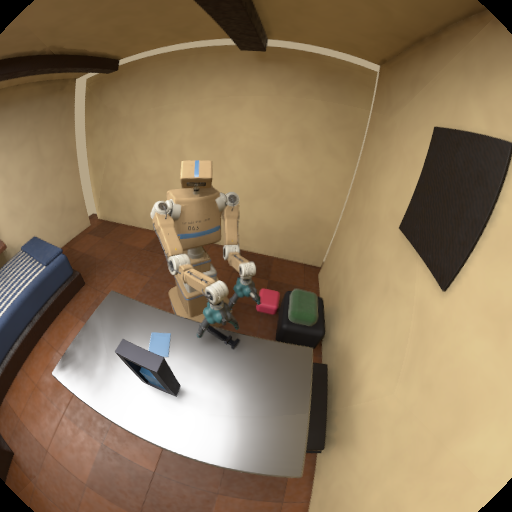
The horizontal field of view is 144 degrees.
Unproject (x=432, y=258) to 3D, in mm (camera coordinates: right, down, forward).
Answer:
(737, 10, 628)

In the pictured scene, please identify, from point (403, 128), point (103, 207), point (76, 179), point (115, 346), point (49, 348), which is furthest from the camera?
point (103, 207)

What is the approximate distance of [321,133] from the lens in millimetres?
1828

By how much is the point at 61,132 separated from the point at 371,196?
4.031 meters

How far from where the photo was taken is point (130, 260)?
2.359m

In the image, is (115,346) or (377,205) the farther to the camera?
(377,205)

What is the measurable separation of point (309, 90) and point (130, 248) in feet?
9.884

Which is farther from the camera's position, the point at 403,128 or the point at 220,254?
the point at 220,254

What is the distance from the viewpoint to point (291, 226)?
100.20 inches

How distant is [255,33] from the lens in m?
0.860

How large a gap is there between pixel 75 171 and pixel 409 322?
426.5 cm

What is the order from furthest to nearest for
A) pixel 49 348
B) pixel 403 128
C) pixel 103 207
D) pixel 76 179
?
pixel 103 207 > pixel 76 179 > pixel 49 348 > pixel 403 128

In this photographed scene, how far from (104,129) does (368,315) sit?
390.6cm

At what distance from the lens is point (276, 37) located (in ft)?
3.600

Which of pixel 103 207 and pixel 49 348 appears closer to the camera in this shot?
pixel 49 348

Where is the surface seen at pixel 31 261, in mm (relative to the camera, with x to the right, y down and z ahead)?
(-2570, 63, 1308)

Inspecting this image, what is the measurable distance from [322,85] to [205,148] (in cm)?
151.2

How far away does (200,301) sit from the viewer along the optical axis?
159.1cm

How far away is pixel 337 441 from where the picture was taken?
0.834m

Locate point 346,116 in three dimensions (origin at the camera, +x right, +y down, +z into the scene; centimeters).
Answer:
(95.3, -147.0, 165.2)

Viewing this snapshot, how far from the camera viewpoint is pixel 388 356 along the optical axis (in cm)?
78.0

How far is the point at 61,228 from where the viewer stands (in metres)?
2.209

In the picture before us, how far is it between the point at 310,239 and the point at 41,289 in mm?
3235
